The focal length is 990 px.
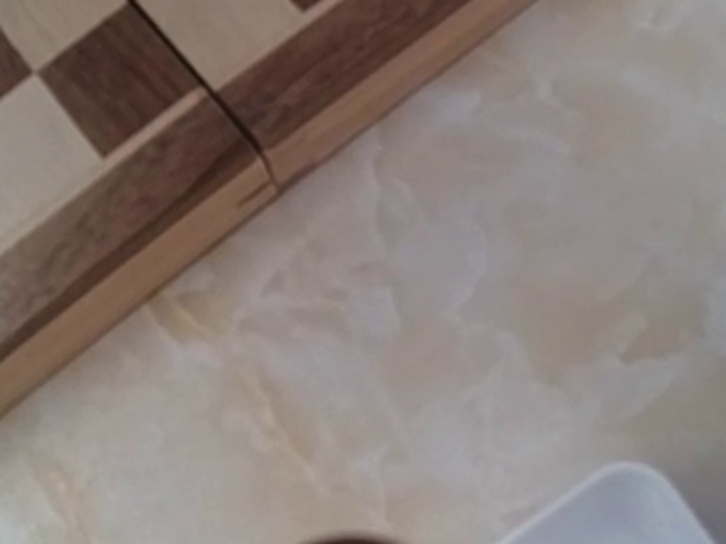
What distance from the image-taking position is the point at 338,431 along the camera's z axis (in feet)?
0.719

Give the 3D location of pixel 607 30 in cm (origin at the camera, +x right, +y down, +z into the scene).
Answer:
(6.2, -6.1, 24.5)

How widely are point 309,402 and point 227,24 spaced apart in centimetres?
8.8

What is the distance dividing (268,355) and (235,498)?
0.108 ft

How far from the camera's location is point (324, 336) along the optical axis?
8.91 inches

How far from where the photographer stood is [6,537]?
0.713ft

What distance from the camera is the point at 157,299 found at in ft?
0.762

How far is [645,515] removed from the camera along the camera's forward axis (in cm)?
20.5

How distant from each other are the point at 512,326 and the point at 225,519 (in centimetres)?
7.7

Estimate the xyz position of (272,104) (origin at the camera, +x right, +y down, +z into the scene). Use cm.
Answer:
(-2.0, -3.7, 21.7)

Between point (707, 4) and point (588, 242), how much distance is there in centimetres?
7.4

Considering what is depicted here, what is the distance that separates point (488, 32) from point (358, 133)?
0.139 feet

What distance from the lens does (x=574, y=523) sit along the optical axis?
0.207 m

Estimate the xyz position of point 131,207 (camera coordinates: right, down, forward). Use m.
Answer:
(-0.050, -0.014, 0.212)

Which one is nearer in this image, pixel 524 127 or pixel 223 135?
pixel 223 135

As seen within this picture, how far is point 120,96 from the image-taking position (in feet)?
0.723

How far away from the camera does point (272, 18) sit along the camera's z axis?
0.224 m

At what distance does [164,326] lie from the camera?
0.755ft

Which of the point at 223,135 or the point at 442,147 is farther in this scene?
the point at 442,147

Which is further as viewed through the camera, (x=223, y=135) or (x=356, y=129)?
(x=356, y=129)
